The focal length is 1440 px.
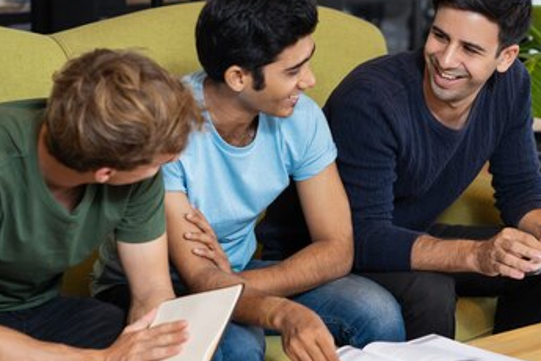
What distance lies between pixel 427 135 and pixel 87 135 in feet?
3.15

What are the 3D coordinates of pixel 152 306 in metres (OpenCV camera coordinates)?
(-0.19, 0.20, 2.32)

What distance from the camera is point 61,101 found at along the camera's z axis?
6.75 ft

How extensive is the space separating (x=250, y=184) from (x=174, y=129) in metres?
0.56

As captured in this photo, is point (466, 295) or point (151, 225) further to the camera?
point (466, 295)

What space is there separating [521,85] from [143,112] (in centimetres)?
117

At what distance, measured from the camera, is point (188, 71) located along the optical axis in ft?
9.59

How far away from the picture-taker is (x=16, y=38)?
109 inches

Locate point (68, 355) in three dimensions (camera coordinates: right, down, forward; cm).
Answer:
(-30, 26, 213)

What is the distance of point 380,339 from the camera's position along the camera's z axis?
256 centimetres

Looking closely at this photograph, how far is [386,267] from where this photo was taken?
2702 millimetres

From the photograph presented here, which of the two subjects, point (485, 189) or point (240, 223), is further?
point (485, 189)

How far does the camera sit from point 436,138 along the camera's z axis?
9.21 ft

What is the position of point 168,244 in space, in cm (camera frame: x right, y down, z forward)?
(-18, 11, 250)

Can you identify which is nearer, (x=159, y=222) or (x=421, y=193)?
(x=159, y=222)

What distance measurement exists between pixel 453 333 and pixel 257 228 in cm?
44

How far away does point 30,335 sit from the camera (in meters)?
2.34

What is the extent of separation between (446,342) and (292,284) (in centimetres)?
38

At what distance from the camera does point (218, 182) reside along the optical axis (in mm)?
2571

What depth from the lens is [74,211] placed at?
221cm

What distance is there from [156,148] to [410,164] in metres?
0.86
